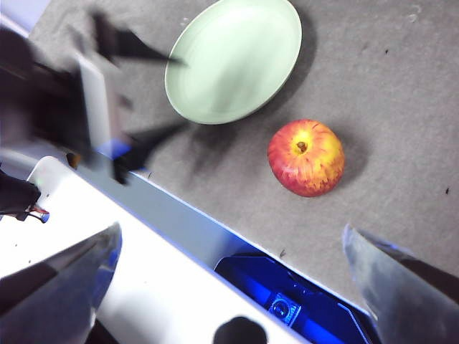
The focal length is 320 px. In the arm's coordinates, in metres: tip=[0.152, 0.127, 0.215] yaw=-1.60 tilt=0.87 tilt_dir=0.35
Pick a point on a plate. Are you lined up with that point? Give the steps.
Plate: at (233, 60)
Spot straight below the gripper: (320, 281)
Error right in the picture ≈ -0.090 m
Error up in the picture ≈ 0.295 m
Picture right, in the arm's axes = (cos(yaw), sin(yaw)) = (cos(-1.60), sin(-1.60)) = (-0.029, -1.000)
Picture up, in the arm's axes = (-sin(yaw), cos(yaw)) = (1.000, -0.029)
Move = error right × picture right + error up × picture up = -0.090 × (-0.029, -1.000) + 0.295 × (1.000, -0.029) = (0.298, 0.081) m
New position = tip + move = (0.152, 0.127) + (0.298, 0.081) = (0.450, 0.208) m
Length of the move = √(0.298² + 0.081²) = 0.309 m
Lined up (within 0.02 m)? 0.309 ≥ 0.02, so no
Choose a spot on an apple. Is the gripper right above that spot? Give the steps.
Apple: at (306, 158)
Spot straight below the gripper: (320, 281)
Error right in the picture ≈ 0.008 m, ignoring height (the point only appears left of the landing spot because of the viewpoint)
Error up in the picture ≈ 0.097 m
Picture right, in the arm's axes = (cos(yaw), sin(yaw)) = (cos(-1.60), sin(-1.60)) = (-0.029, -1.000)
Picture up, in the arm's axes = (-sin(yaw), cos(yaw)) = (1.000, -0.029)
Move = error right × picture right + error up × picture up = 0.008 × (-0.029, -1.000) + 0.097 × (1.000, -0.029) = (0.097, -0.011) m
New position = tip + move = (0.152, 0.127) + (0.097, -0.011) = (0.249, 0.116) m
Length of the move = √(0.097² + (-0.011)²) = 0.098 m
Lined up (within 0.02 m)? 0.098 ≥ 0.02, so no
